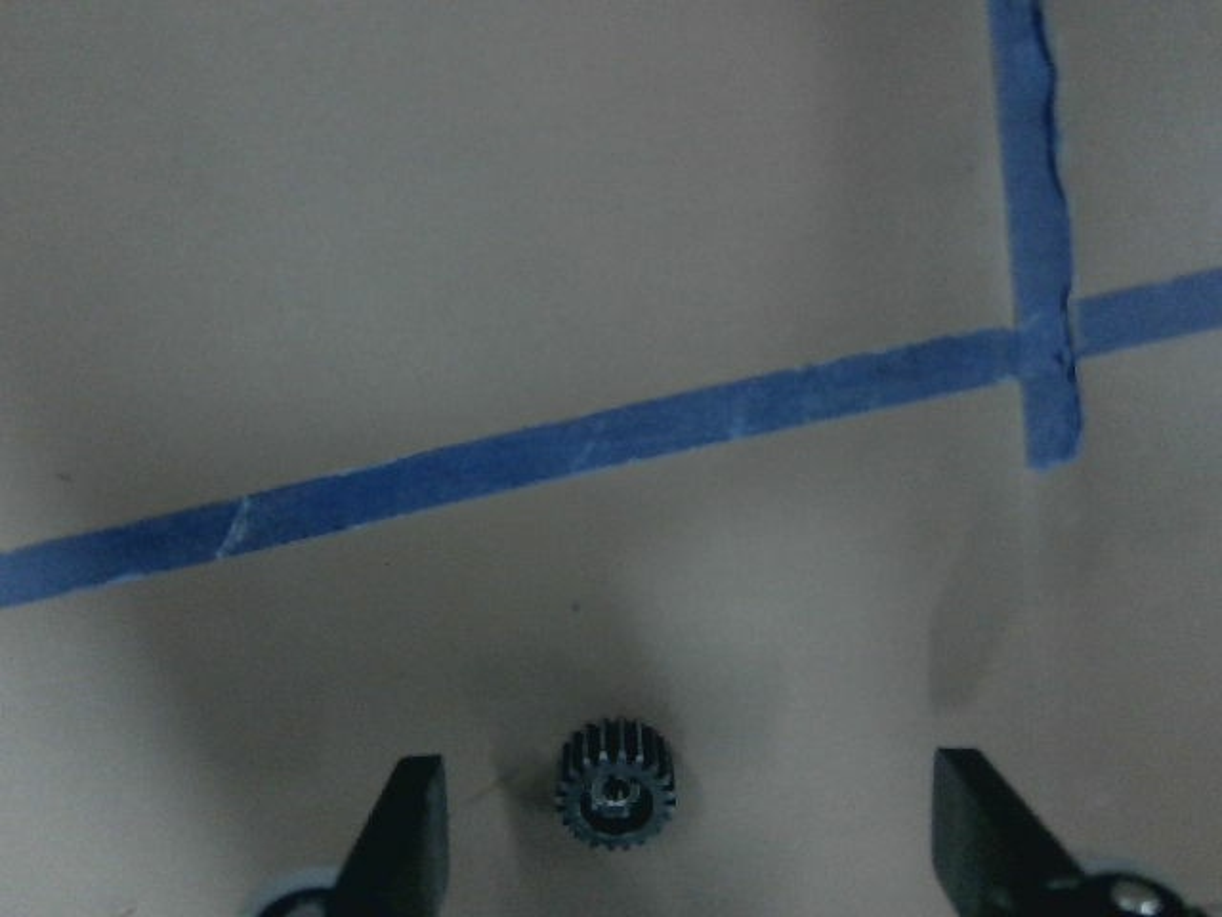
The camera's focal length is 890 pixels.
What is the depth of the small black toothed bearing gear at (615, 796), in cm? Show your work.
Real size ≈ 2.3 cm
Opposite edges: (615, 721), (615, 849)
Apparent size = 849 - 721 = 128 px
Depth = focal length · real size / apparent size = 890 · 2.3 / 128 = 16.0 cm
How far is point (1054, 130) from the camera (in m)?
0.136
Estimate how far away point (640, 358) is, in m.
0.145
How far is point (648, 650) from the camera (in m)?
0.161
